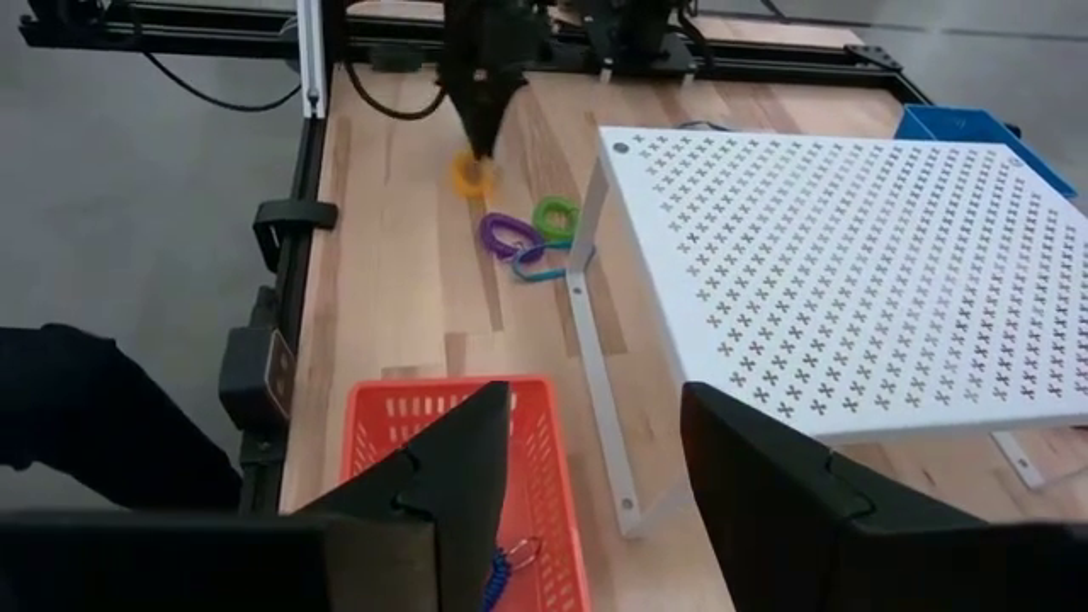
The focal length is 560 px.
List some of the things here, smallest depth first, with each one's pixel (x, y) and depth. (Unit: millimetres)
- white perforated metal shelf: [837, 289], 286 mm
- red plastic basket: [381, 417], 319 mm
- purple ring: [488, 221], 470 mm
- green ring: [565, 206], 501 mm
- blue plastic bin: [927, 123], 628 mm

